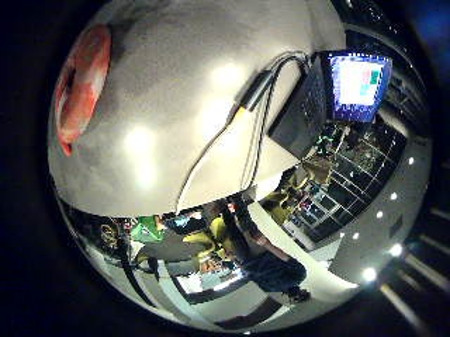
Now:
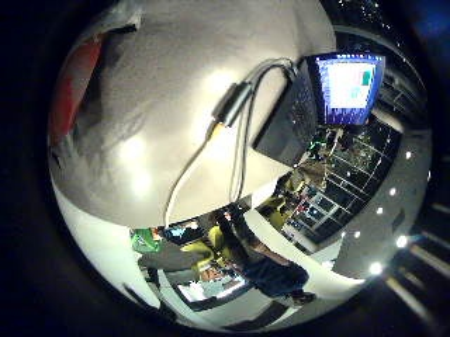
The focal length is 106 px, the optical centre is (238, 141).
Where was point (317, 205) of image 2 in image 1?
[318, 203]
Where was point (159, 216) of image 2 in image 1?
[171, 202]
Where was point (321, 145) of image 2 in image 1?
[328, 140]
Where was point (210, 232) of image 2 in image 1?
[212, 223]
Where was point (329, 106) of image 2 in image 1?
[339, 101]
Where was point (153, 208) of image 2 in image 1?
[166, 194]
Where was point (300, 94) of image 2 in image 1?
[312, 87]
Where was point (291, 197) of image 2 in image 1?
[294, 193]
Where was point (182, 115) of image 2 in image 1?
[207, 97]
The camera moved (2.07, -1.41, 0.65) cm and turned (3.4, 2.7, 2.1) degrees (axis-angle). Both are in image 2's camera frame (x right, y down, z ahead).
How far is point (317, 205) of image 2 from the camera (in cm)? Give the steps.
Match in image 1: (318, 203)
Lens distortion: too large to triangulate
Depth ~ 480.5 cm
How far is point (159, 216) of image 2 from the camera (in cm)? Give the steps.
Match in image 1: (171, 202)
Lens distortion: too large to triangulate
Depth ~ 13.6 cm
